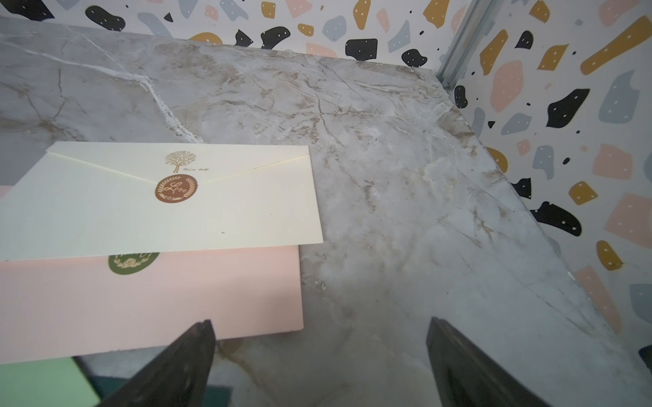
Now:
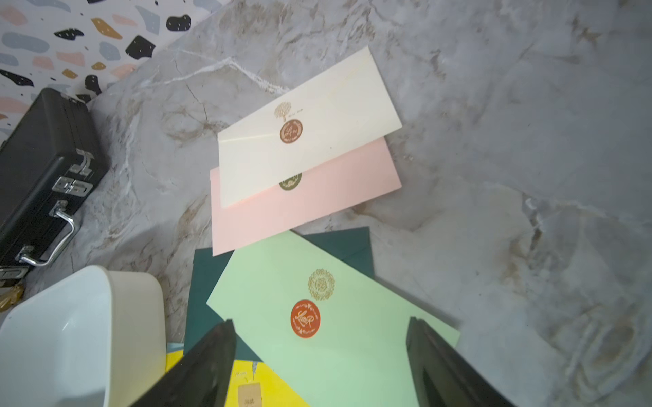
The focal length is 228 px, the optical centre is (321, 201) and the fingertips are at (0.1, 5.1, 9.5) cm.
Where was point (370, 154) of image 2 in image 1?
[275, 261]
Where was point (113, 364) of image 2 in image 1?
out of view
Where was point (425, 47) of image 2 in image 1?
[361, 174]
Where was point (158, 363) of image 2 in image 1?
out of view
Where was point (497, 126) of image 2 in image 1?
[418, 281]
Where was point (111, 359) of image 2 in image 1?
out of view
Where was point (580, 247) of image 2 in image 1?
out of view
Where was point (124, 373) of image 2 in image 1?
out of view
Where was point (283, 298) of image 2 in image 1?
out of view
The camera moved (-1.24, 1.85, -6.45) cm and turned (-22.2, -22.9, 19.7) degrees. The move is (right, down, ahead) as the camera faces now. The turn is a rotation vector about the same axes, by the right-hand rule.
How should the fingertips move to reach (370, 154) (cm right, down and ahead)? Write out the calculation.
In image 1: (275, 261)
Lens distortion: small, but non-square pixels can throw off triangulation
Estimated depth: about 22.7 cm
Right of the camera: about 4.9 cm
Down from the camera: about -4.4 cm
From the fingertips = (right, down, depth) - fingertips = (4.9, -4.4, 22.7) - (0.1, 5.1, 9.5) = (4.8, -9.5, 13.2) cm
Between the fingers? no
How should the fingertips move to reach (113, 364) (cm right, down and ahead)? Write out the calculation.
In image 1: out of view, so can't triangulate
Estimated depth: about 21.3 cm
Right of the camera: about -19.5 cm
Down from the camera: about 14.2 cm
From the fingertips = (right, down, depth) - fingertips = (-19.5, 14.2, 21.3) - (0.1, 5.1, 9.5) = (-19.6, 9.1, 11.8) cm
Between the fingers? no
